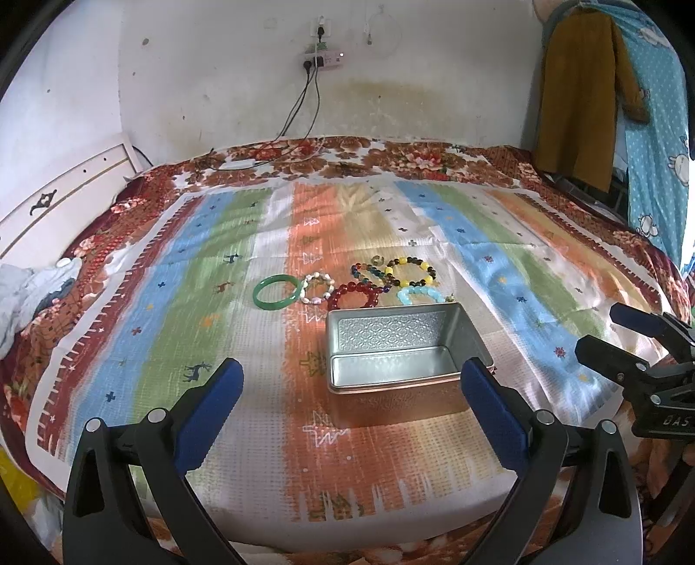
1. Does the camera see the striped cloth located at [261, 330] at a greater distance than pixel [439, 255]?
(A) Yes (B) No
(B) No
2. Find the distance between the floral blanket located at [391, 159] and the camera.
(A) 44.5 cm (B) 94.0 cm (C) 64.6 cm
(B) 94.0 cm
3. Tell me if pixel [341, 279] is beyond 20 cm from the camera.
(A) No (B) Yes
(B) Yes
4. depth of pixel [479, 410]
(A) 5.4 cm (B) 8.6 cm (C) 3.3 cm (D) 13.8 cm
(B) 8.6 cm
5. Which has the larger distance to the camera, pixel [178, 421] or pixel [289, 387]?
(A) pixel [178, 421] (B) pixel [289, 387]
(B) pixel [289, 387]
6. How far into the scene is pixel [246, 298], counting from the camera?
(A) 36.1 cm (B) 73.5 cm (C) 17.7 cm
(A) 36.1 cm
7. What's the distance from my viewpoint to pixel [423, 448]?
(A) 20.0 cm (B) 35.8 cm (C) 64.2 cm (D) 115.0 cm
(A) 20.0 cm
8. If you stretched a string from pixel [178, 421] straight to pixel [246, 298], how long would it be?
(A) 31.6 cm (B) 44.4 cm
(A) 31.6 cm
